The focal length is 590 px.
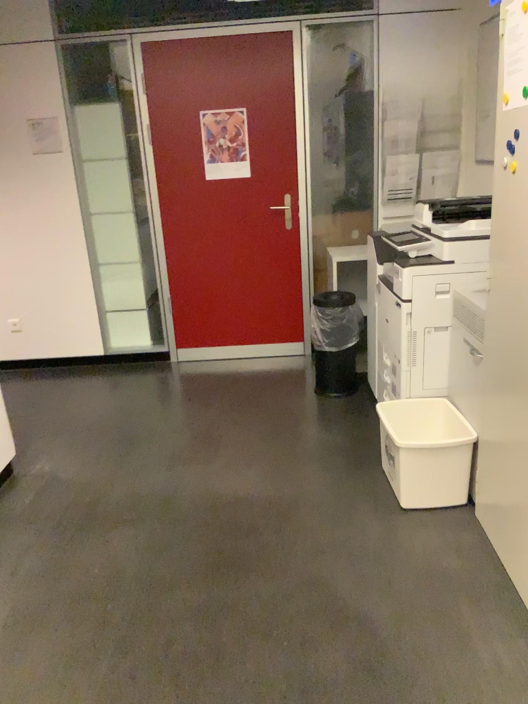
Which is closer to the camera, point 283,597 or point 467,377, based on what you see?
point 283,597

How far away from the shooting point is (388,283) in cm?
270

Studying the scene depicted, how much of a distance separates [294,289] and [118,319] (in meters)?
1.32

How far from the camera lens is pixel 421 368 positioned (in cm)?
271

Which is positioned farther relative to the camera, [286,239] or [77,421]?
[286,239]

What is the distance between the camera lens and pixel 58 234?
403 centimetres

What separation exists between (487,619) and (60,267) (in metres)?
3.41

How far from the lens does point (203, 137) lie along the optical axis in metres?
3.83

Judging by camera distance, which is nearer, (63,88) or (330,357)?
(330,357)

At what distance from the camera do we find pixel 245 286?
163 inches

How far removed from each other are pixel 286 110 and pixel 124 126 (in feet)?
3.65

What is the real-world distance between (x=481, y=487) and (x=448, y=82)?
2.64 meters

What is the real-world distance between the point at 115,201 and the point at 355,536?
2880mm

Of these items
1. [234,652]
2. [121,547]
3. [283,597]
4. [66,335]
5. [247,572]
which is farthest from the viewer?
[66,335]

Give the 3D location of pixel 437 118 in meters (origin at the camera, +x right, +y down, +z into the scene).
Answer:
(1.11, -1.44, 3.74)

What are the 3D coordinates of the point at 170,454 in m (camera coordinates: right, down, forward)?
(-0.47, 0.55, 2.97)

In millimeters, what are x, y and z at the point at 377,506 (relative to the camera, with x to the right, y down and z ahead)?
(469, 665, 2420)

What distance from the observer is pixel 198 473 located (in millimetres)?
2771

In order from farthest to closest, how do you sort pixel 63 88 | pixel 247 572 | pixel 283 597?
pixel 63 88 > pixel 247 572 > pixel 283 597

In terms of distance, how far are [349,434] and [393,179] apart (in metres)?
1.74

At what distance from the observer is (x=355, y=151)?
3961 mm

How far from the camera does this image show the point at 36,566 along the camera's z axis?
2188 millimetres

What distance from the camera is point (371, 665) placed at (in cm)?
167
